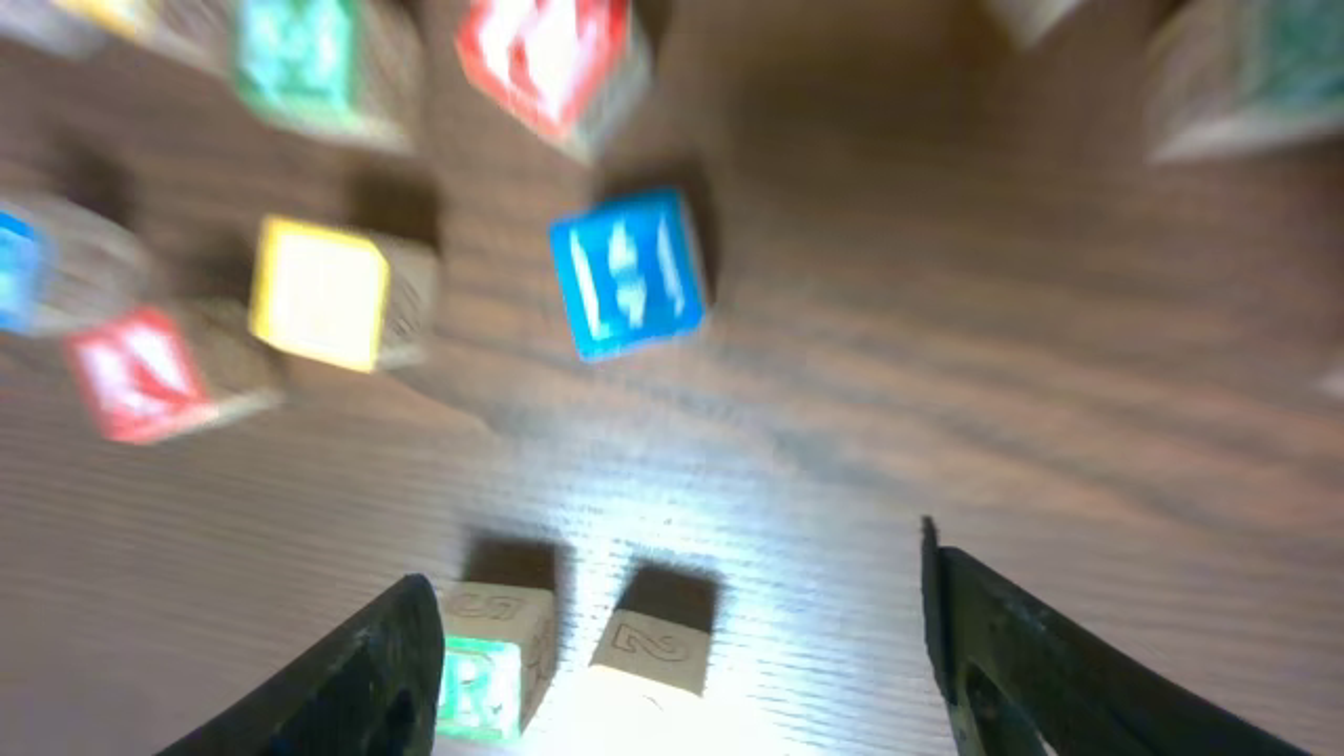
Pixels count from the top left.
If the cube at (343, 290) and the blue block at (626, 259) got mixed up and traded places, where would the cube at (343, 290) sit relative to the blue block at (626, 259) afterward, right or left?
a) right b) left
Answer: a
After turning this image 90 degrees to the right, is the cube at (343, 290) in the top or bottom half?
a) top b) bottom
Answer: a
